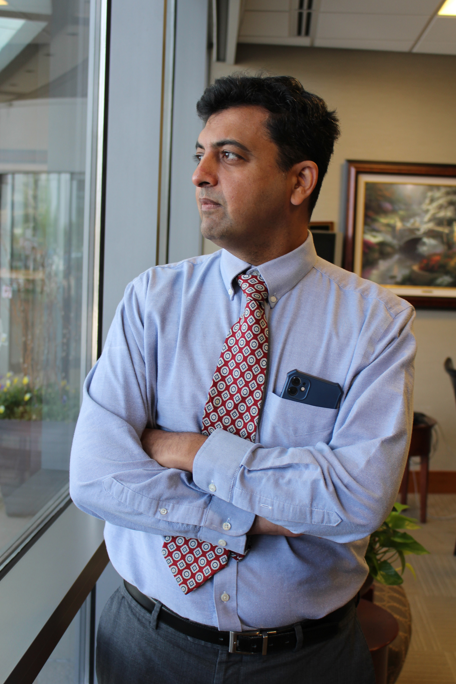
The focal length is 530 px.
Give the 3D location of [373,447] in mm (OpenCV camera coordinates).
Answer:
(277, 201, 1017)

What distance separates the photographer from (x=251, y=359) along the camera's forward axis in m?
1.11

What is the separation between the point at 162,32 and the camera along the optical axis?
190 centimetres

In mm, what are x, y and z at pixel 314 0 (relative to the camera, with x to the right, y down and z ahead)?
(522, -2068, 3248)

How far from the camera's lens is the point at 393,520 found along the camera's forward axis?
6.54ft

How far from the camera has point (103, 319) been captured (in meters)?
1.81

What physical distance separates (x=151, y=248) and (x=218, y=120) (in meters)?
0.71

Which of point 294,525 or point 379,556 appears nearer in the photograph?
point 294,525

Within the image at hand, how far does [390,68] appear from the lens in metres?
4.16

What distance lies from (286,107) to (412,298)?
345 cm

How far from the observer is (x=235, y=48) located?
3753 mm

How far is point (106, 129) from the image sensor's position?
66.3 inches

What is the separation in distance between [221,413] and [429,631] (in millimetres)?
2274

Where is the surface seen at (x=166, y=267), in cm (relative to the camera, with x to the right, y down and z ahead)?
(-15, -18, 127)

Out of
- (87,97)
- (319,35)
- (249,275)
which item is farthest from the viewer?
(319,35)

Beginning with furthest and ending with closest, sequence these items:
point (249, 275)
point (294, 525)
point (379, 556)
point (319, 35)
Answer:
point (319, 35), point (379, 556), point (249, 275), point (294, 525)

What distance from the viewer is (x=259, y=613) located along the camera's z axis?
3.45 feet

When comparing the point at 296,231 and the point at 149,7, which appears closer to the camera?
the point at 296,231

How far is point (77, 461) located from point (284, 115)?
86 centimetres

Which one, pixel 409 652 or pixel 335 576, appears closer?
pixel 335 576

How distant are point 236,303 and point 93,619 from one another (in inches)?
50.2

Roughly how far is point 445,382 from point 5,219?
4.03 meters

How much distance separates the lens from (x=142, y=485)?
1011 mm
